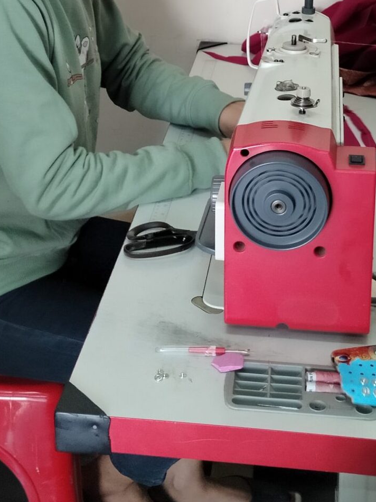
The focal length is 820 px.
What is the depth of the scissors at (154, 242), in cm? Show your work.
Edge pixels: (124, 244), (195, 237)
Actual size across the line of sight ≈ 9.3 cm
Size in pixels = √((195 − 124)² + (244 − 237)²) = 71 px
Depth = focal length × actual size / size in pixels = 820 × 9.3 / 71 = 107.4 cm
